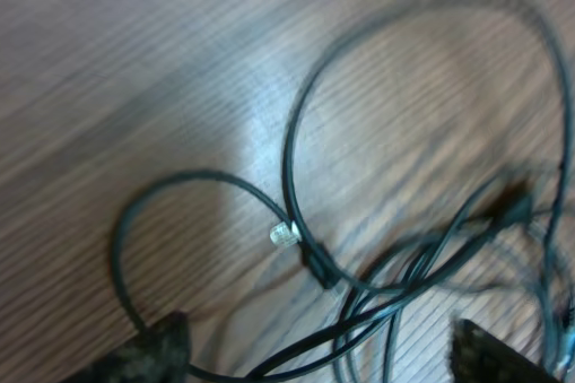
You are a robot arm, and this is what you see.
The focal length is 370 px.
1. Along the tool's pointing axis, how far past the tip is the silver plug at (282, 235) (cm)? No need to be exact. Say it as you would aloud.
eight centimetres
2. How big is the sideways gap from the hand to the silver plug at (282, 235), and which way (cm)? No need to be exact. Say it as you would aloud.
two centimetres to the left
